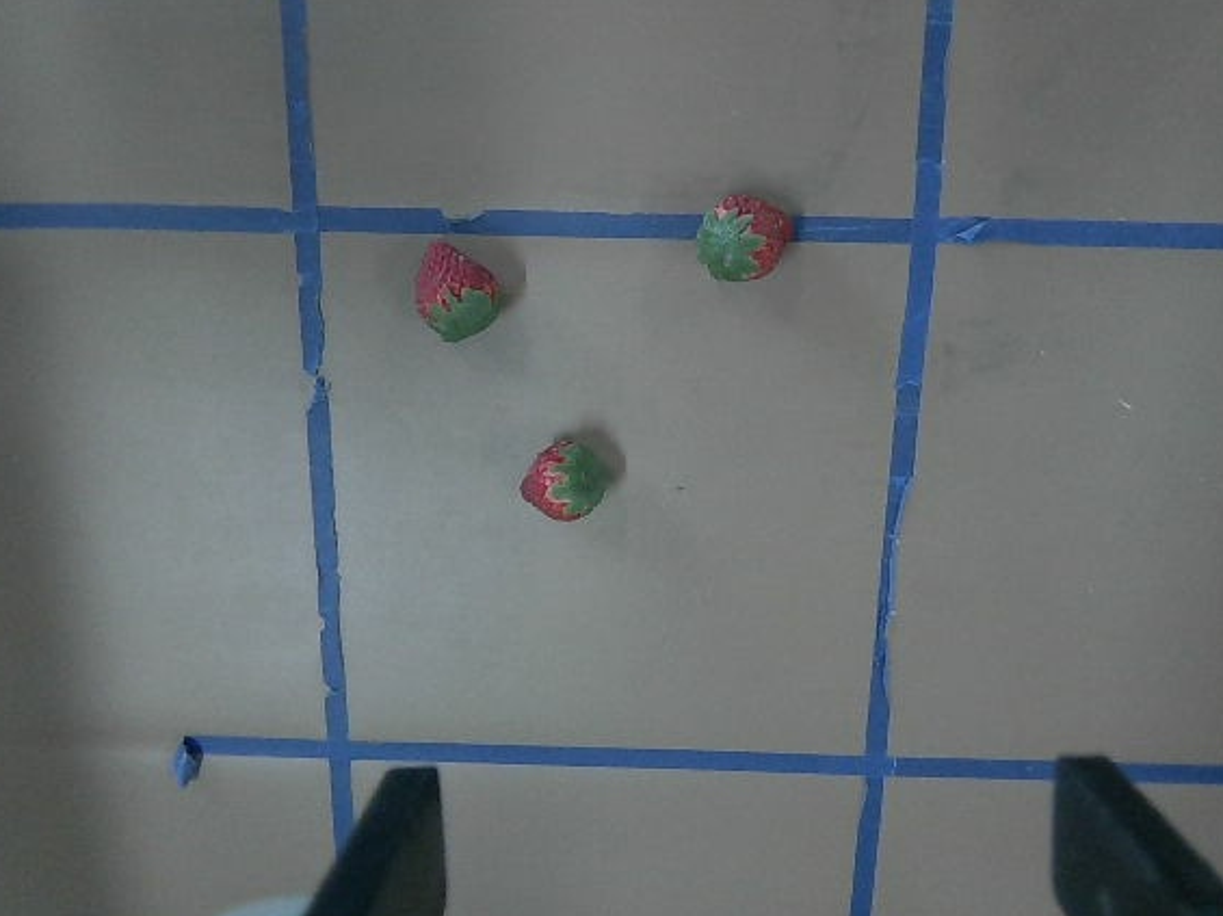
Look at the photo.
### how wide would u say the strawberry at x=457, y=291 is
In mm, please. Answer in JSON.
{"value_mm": 33}

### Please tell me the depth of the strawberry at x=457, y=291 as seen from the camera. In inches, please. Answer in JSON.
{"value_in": 14.6}

